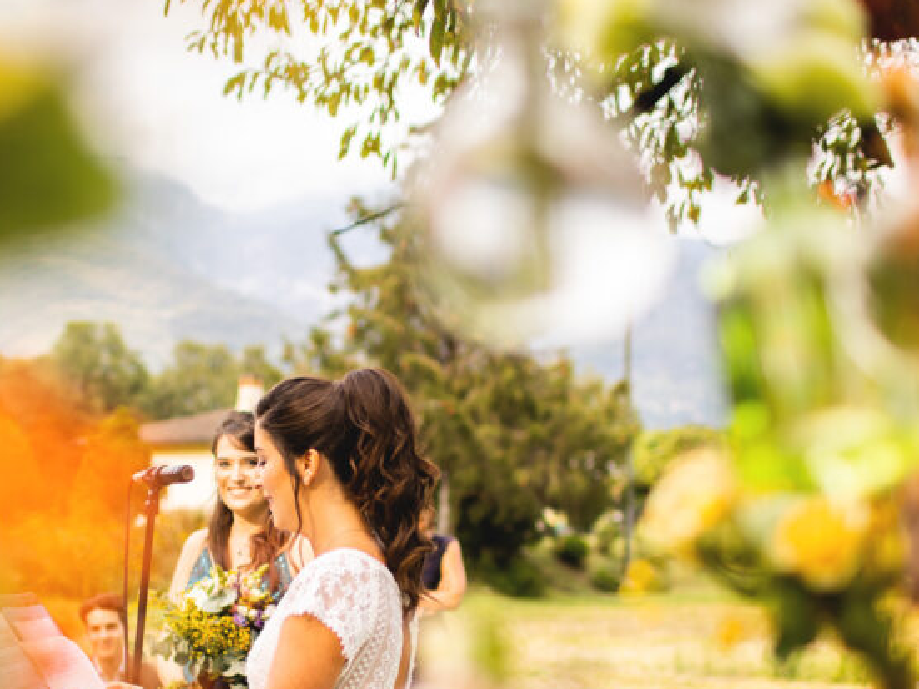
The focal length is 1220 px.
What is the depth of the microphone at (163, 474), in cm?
316.0
